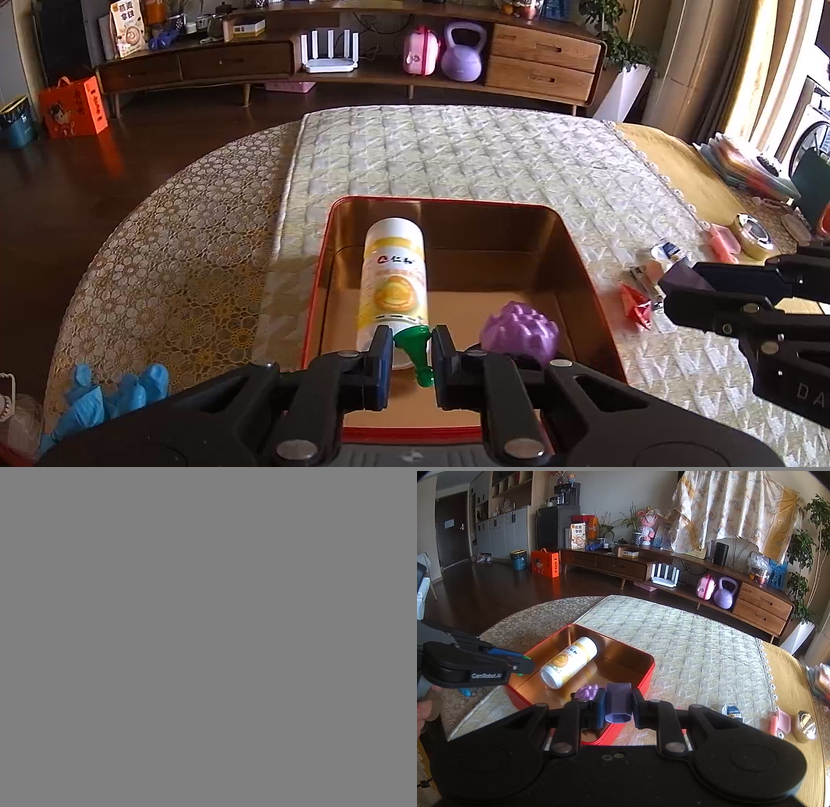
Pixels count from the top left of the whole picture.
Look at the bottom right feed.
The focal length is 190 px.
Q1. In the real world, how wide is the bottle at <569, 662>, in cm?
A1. 4.5

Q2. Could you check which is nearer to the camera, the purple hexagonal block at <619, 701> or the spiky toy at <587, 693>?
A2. purple hexagonal block

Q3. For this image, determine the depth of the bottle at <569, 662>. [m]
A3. 0.299

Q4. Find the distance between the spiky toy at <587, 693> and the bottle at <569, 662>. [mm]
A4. 72

